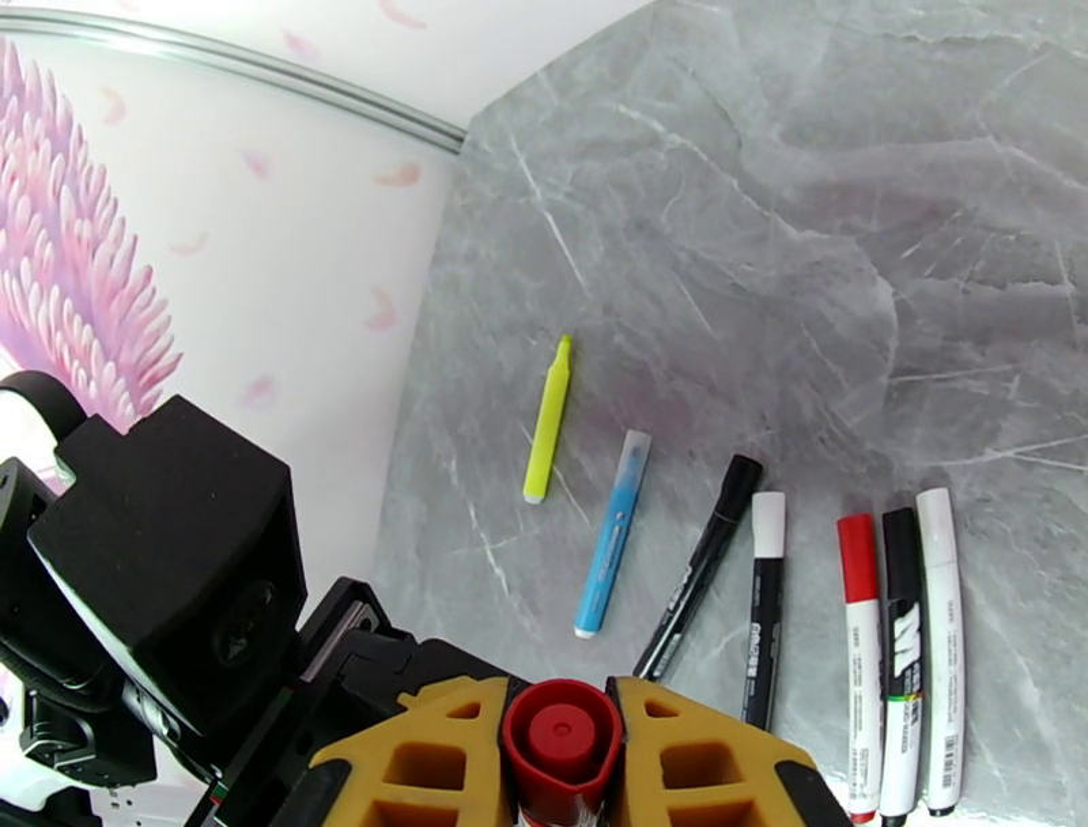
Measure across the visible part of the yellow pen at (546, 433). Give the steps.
Physical size ≈ 12.4 cm
Edges: (532, 502), (567, 334)
Apparent size = √((567 - 532)² + (502 - 334)²) = 172 px
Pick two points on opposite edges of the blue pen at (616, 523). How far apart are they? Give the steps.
Physical size ≈ 13.2 cm
Edges: (584, 637), (642, 432)
Apparent size = √((642 - 584)² + (637 - 432)²) = 213 px
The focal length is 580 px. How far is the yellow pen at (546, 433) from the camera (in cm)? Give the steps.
Depth = focal length · physical size / apparent size = 580 · 12.4 / 172 = 41.8 cm
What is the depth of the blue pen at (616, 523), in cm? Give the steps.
Depth = focal length · physical size / apparent size = 580 · 13.2 / 213 = 35.9 cm
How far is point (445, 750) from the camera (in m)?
0.067
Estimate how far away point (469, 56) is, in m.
0.562
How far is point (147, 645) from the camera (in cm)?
5.4
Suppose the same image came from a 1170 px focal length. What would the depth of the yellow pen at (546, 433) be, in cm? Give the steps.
Depth = focal length · physical size / apparent size = 1170 · 12.4 / 172 = 84.3 cm
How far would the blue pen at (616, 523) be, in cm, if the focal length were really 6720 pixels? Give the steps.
Depth = focal length · physical size / apparent size = 6720 · 13.2 / 213 = 416.5 cm
